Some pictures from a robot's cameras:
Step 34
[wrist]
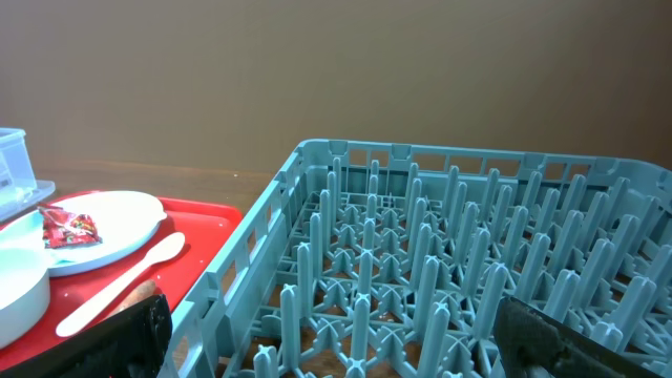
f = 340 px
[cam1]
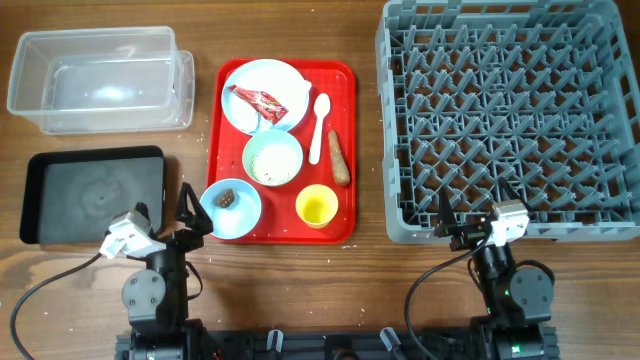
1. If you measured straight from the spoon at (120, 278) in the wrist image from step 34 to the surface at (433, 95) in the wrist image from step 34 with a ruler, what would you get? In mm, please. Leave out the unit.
509
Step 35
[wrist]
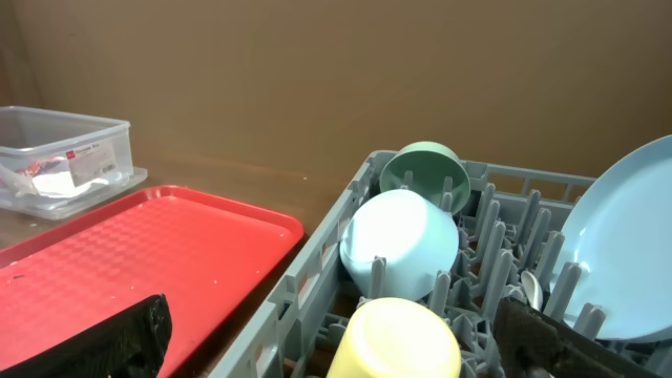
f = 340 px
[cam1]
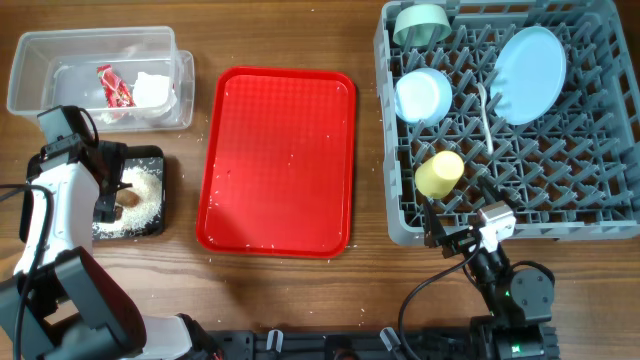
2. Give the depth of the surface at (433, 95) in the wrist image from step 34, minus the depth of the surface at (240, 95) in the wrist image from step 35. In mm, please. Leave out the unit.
-107
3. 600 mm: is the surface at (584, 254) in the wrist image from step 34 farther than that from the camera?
no
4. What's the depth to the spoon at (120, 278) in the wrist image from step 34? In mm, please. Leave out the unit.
363
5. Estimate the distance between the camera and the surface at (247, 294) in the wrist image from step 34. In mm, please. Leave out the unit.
297
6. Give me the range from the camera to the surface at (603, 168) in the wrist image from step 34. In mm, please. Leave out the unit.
473
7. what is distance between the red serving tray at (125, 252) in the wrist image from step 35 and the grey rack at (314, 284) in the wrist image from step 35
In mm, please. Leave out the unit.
274
